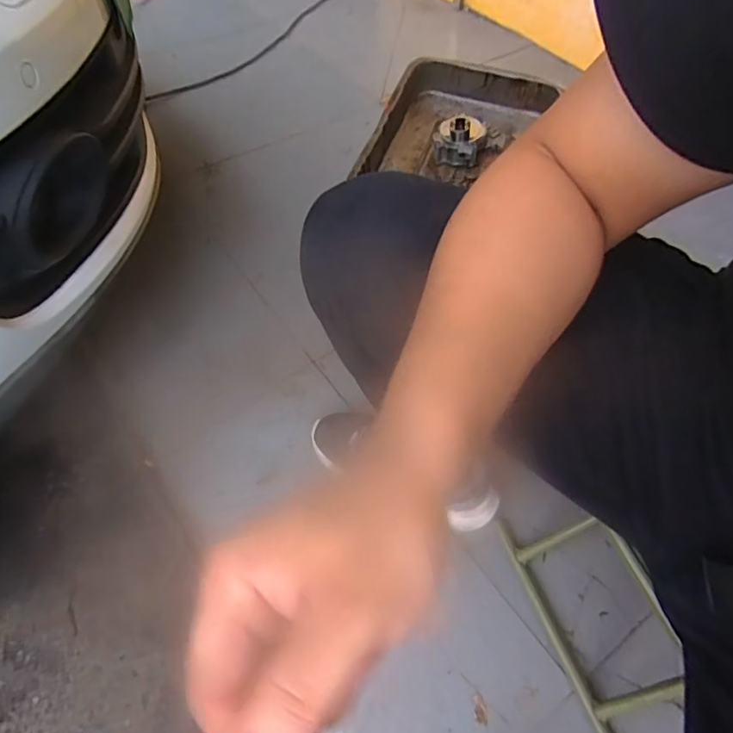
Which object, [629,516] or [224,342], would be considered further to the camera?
[224,342]

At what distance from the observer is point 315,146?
128.3 centimetres

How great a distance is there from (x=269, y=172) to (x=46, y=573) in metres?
0.930

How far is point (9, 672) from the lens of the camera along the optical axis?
67.0 cm

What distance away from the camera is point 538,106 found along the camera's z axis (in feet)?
3.945

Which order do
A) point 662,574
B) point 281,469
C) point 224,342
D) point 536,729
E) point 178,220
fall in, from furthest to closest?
point 178,220, point 224,342, point 281,469, point 536,729, point 662,574

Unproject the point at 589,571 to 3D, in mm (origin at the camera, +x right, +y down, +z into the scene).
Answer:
(308, 285, 739)

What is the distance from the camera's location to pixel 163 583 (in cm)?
74.0

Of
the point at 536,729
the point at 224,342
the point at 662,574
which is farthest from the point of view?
the point at 224,342

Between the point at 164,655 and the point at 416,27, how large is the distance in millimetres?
1749

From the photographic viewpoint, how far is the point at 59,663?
0.676 meters

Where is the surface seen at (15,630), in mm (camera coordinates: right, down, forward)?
(-478, 358, 698)

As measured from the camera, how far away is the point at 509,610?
718mm

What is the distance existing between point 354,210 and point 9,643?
0.739 meters

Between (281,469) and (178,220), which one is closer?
(281,469)

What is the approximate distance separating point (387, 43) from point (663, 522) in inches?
61.55

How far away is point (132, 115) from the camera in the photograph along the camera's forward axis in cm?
62.1

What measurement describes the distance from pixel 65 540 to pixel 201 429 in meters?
0.252

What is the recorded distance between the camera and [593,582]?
2.401ft

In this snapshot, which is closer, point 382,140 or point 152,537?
point 152,537

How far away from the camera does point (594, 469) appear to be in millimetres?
415

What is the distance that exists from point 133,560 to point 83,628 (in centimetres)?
10.2

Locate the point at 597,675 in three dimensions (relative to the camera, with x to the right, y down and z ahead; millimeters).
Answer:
(288, 388, 668)
